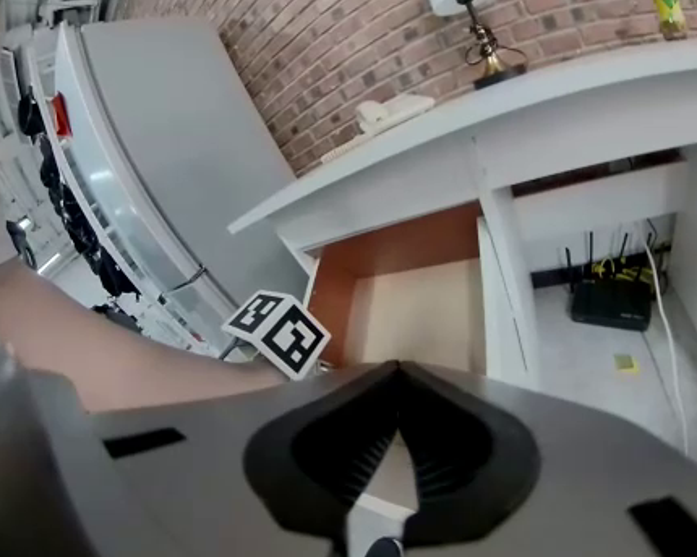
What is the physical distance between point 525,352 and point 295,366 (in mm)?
346

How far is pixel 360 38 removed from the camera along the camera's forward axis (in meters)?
0.518

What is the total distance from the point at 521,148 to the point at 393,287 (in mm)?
304

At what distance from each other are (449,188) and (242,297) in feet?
2.220

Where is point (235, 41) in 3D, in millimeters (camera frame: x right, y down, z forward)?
(-498, -879, 676)

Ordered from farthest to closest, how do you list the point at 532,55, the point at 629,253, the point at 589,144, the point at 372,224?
the point at 629,253 > the point at 532,55 > the point at 372,224 > the point at 589,144

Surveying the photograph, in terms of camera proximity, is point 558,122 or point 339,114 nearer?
point 558,122

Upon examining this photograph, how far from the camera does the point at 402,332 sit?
0.374m

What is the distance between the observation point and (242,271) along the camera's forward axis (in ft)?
2.409

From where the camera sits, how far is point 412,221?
28.0 cm

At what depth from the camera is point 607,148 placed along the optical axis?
0.112 metres

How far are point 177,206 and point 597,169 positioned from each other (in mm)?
1145

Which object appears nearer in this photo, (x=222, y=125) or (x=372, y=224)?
(x=372, y=224)

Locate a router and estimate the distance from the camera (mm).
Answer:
(610, 298), 500 mm

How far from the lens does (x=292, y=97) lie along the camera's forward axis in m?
0.754

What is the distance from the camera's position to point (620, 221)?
417mm

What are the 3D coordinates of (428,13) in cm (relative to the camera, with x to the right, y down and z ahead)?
(17.2, -69.5, 39.5)

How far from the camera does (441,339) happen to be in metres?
0.325

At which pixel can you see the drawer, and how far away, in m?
(417,301), 0.376 m
